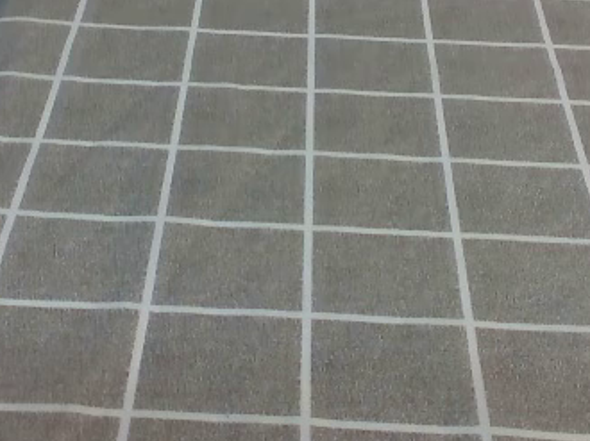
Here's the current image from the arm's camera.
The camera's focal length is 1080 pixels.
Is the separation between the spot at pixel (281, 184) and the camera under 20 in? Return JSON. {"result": true}
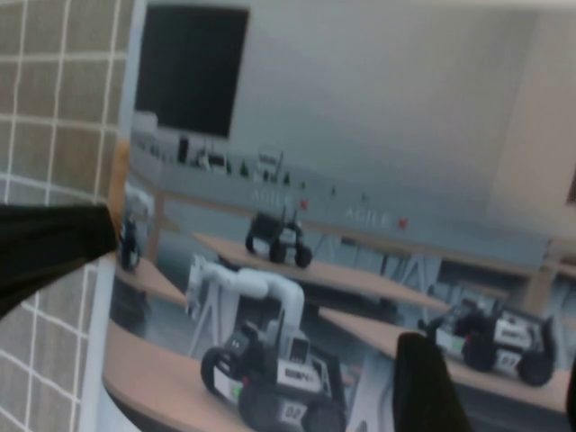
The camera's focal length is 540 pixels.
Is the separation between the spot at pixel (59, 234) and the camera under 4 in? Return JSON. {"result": false}
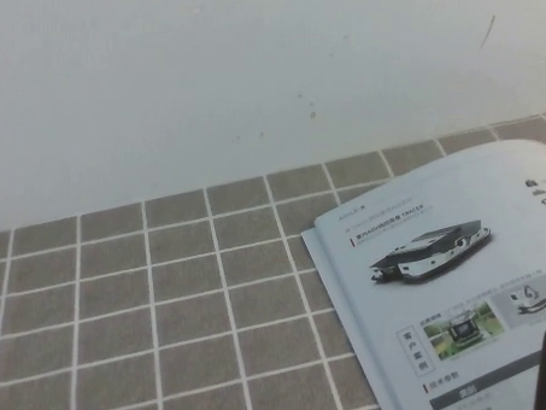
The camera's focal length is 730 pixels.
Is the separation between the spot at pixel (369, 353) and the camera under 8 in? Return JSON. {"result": false}
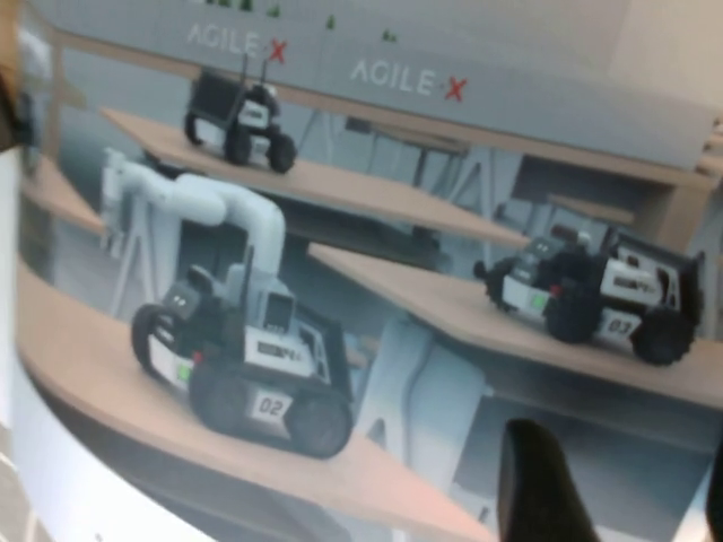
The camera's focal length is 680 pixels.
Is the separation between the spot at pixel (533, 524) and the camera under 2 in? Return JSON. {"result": false}
